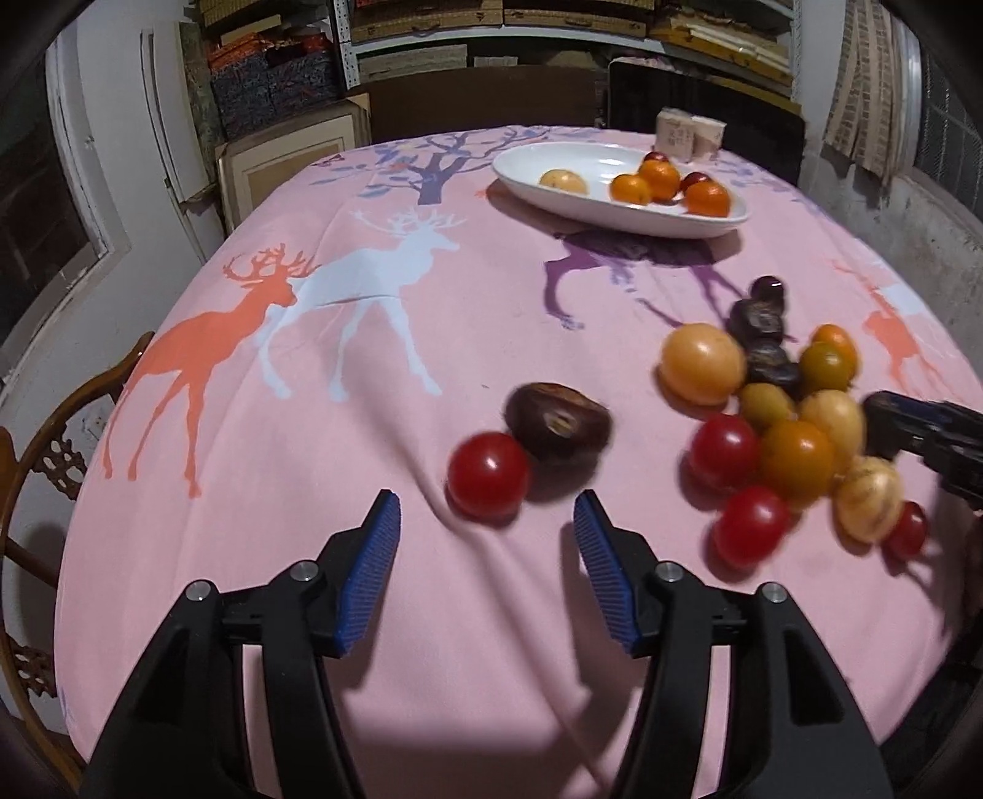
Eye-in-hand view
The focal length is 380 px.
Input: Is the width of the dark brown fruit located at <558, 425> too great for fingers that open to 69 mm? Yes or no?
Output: No
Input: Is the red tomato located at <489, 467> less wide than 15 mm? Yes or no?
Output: No
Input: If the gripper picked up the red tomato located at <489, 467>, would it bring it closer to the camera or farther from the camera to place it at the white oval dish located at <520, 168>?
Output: farther
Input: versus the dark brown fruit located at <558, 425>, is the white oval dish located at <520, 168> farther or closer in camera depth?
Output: farther
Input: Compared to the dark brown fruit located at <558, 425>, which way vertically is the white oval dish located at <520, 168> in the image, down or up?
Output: up
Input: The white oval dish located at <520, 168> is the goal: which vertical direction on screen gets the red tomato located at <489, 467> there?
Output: up
